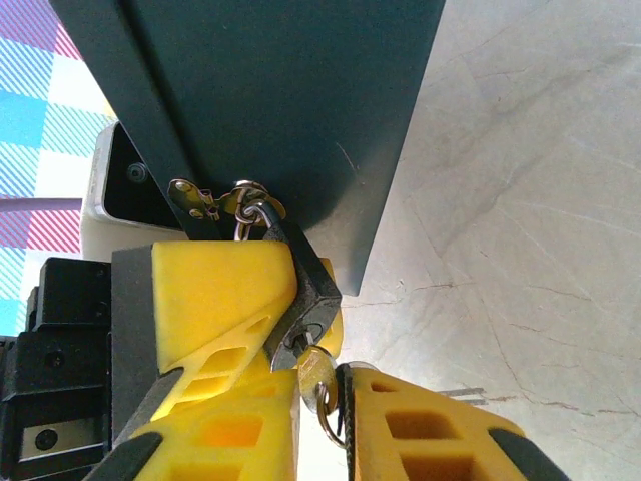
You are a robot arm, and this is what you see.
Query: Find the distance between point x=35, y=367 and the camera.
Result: Approx. 4.7 inches.
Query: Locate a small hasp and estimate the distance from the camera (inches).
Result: x=191, y=195, 5.0 inches
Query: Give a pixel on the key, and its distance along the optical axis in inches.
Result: x=317, y=374, 3.7 inches
